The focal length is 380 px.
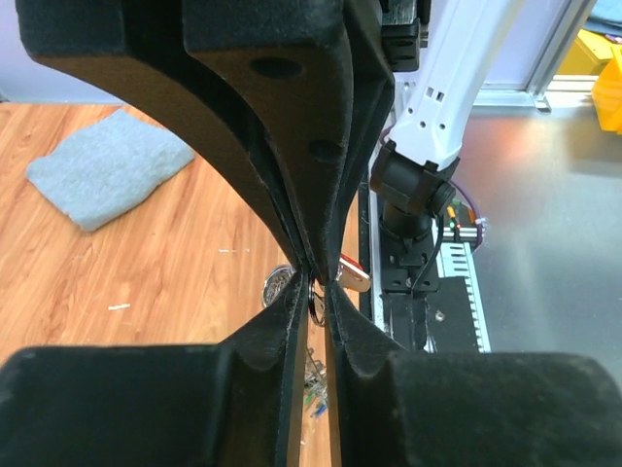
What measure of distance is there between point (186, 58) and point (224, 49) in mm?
17

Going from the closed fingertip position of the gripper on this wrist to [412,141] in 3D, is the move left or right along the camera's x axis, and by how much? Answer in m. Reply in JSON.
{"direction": "right", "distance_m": 0.096}

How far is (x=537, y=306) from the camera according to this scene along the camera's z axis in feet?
1.49

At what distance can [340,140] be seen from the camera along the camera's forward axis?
8.1 cm

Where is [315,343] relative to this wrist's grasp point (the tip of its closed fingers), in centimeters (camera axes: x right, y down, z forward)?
(-0.1, 10.4, 28.6)

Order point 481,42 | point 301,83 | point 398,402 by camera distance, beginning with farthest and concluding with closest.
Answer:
point 481,42 → point 301,83 → point 398,402

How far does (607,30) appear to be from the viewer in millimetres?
928

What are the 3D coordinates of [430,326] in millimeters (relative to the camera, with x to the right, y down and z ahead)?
(131, 104, 441)

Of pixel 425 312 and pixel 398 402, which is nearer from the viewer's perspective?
pixel 398 402

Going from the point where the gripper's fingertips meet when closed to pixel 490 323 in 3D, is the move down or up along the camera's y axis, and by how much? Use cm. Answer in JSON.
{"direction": "down", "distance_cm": 8.3}

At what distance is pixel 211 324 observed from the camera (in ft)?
1.48

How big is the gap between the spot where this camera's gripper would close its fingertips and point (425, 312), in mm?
335

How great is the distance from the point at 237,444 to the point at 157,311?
1.529ft

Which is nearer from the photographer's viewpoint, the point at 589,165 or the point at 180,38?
the point at 180,38

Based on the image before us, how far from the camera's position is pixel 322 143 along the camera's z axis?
0.273 ft

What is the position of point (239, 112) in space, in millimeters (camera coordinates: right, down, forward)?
(-17, -27, 82)

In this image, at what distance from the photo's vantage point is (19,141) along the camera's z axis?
62.5cm

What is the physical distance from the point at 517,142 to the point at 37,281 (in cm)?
72.4

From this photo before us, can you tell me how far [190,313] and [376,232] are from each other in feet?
0.85

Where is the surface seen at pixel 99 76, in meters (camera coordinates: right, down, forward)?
(-0.036, -0.027, 0.063)

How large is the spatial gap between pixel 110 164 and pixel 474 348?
55.7 centimetres

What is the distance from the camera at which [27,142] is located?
2.043ft

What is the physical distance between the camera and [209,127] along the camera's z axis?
0.08m

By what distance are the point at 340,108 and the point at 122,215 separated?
547 millimetres

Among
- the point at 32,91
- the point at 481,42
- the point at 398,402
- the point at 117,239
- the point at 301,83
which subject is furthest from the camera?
the point at 32,91

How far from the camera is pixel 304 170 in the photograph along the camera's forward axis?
0.309 ft

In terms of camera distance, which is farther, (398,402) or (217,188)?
(217,188)
